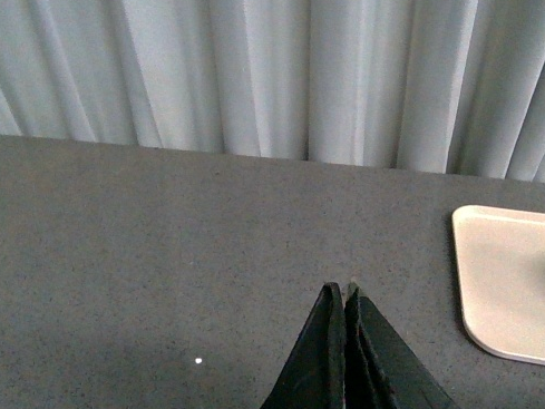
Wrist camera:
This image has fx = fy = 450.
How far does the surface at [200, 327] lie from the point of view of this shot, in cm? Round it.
That's 39 centimeters.
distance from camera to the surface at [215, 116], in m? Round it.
It's 0.70 meters away.
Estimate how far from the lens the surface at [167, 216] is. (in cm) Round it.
About 55 centimeters.
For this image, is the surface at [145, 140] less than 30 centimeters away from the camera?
No
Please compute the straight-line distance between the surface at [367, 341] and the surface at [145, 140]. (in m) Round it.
That's roughly 0.70 meters.
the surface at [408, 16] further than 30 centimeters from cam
Yes
